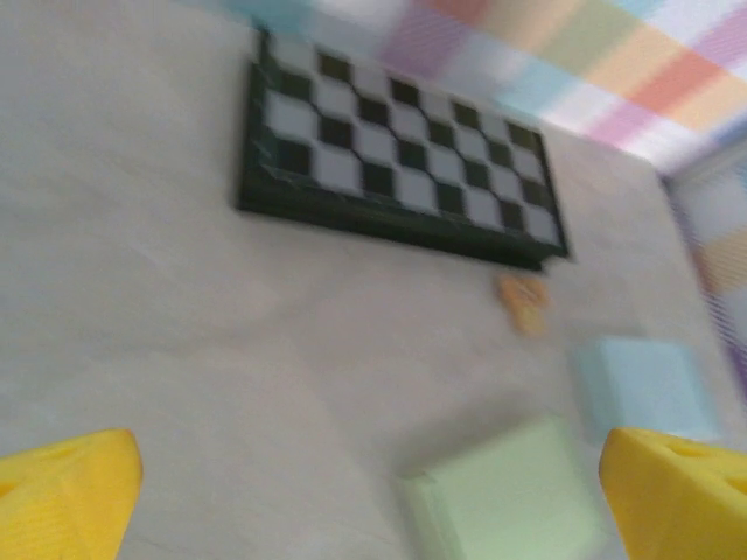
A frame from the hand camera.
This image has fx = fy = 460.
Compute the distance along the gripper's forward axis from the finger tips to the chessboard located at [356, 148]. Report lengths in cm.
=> 35.7
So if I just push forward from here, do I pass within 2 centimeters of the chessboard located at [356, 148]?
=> Yes.
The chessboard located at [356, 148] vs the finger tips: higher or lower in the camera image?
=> Higher.
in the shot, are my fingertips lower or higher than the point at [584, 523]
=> Higher.
